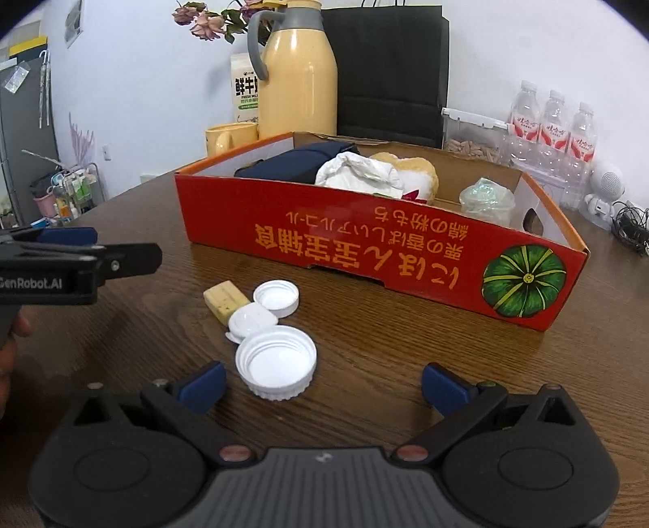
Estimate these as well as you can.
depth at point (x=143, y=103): 87.0 cm
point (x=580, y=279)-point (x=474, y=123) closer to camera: point (x=580, y=279)
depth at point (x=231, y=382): 15.2 cm
